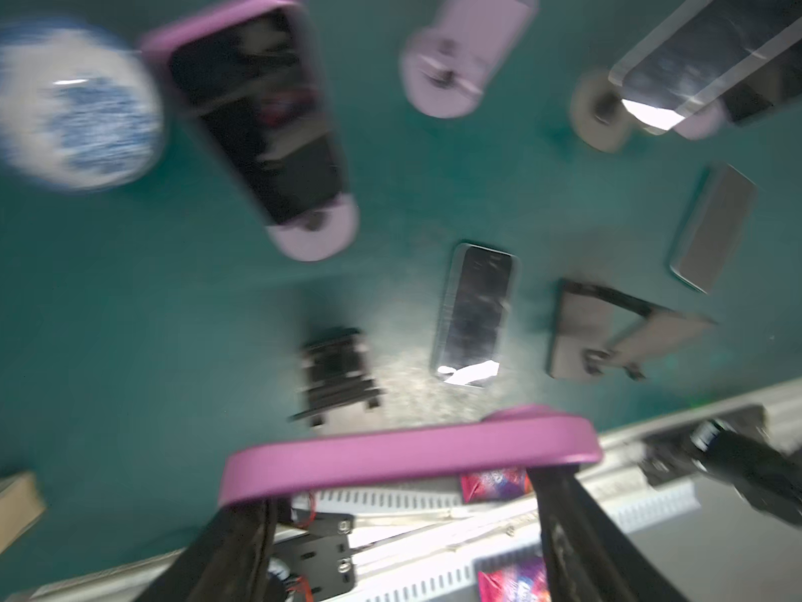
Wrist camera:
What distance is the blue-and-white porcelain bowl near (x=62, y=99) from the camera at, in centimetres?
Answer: 27.5 cm
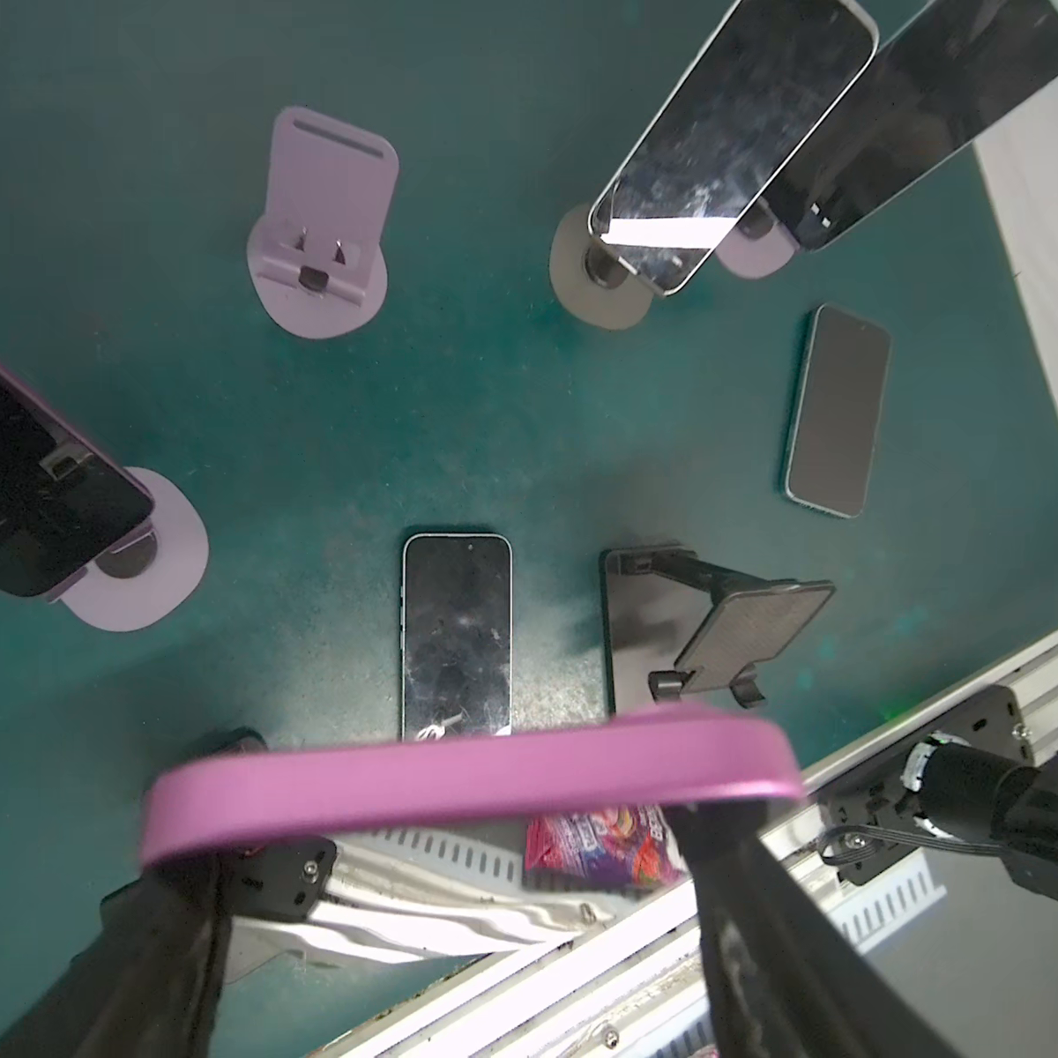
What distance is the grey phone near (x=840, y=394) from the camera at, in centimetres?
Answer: 45.9 cm
